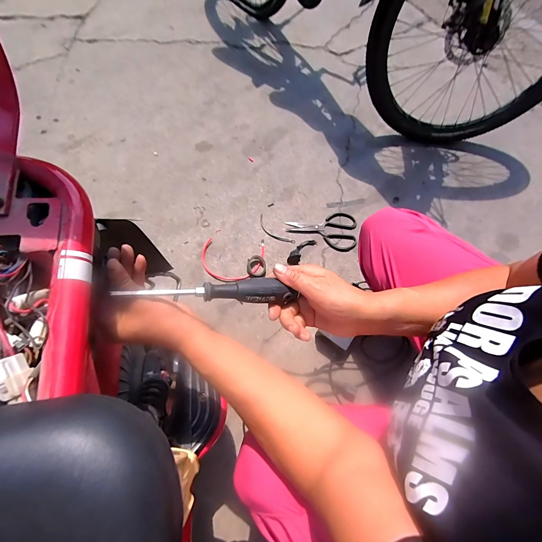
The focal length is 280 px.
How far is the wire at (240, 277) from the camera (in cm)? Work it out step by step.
Opposite edges: (201, 261), (265, 261)
Real size ≈ 18.7 cm
Size in pixels = 265 - 201 = 64 px
Depth = focal length × real size / size in pixels = 280 × 18.7 / 64 = 81.8 cm
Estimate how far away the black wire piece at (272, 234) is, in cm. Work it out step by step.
Opposite edges: (259, 216), (293, 244)
Real size ≈ 13.4 cm
Size in pixels = √((293 - 259)² + (244 - 216)²) = 44 px
Depth = focal length × real size / size in pixels = 280 × 13.4 / 44 = 85.3 cm
